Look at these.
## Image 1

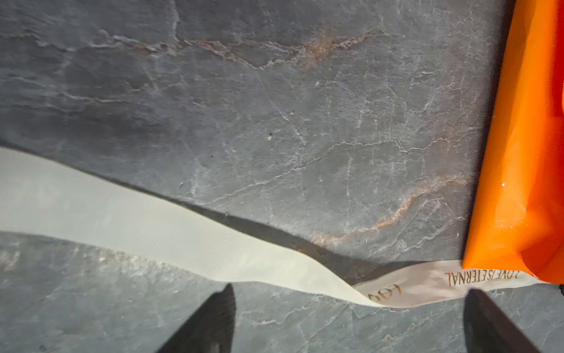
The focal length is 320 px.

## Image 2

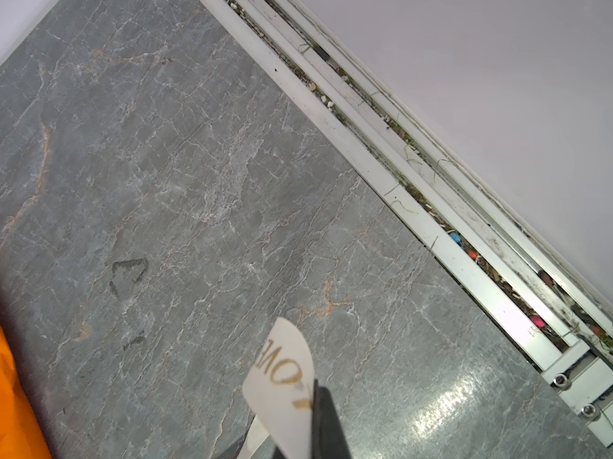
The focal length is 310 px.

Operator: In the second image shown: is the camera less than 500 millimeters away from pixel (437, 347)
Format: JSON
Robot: {"answer": true}
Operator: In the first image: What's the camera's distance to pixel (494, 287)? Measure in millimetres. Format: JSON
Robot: {"answer_mm": 274}
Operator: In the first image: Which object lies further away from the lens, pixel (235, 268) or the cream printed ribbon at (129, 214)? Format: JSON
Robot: {"answer": "pixel (235, 268)"}
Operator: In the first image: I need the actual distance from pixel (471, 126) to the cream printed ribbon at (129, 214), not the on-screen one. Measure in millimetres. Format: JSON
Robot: {"answer_mm": 205}
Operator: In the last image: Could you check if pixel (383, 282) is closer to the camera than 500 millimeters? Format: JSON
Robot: {"answer": true}
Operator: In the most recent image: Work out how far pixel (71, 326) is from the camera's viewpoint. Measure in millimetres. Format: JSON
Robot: {"answer_mm": 328}
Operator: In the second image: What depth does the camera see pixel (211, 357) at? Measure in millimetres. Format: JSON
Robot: {"answer_mm": 298}
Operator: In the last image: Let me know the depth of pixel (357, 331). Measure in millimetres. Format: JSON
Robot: {"answer_mm": 277}
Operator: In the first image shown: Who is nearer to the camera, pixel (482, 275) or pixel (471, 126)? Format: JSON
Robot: {"answer": "pixel (471, 126)"}
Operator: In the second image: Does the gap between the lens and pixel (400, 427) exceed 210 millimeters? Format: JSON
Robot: {"answer": true}
